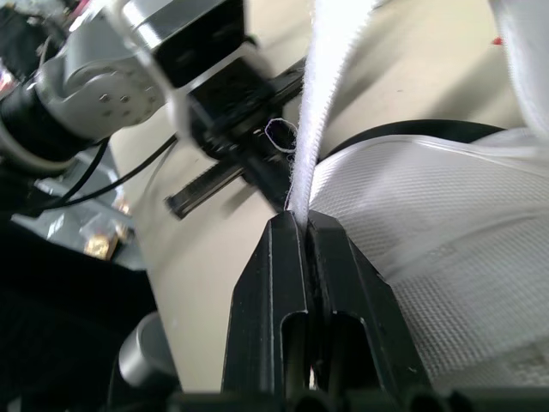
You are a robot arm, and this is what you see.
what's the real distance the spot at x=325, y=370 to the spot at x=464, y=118 It comes to 16.5 cm.
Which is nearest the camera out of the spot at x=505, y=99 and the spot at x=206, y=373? The spot at x=505, y=99 sits closer.
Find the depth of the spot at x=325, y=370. 6.4 cm from the camera.
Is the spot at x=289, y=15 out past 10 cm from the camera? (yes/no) Yes
